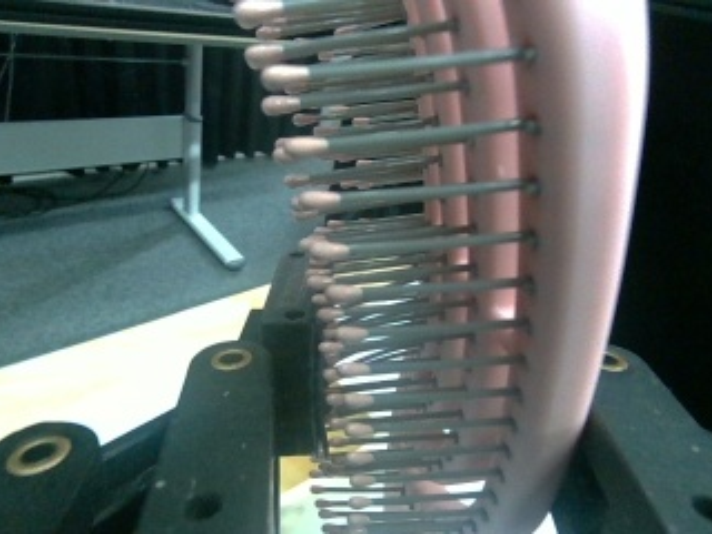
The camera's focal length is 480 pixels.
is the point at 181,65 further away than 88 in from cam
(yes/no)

No.

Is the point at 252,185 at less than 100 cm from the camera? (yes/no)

No.

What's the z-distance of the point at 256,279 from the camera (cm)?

157.1 cm.

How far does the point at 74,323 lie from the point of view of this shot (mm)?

1248 mm.

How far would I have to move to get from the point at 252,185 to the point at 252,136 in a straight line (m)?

0.305 m.

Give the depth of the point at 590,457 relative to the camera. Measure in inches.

2.5 in.

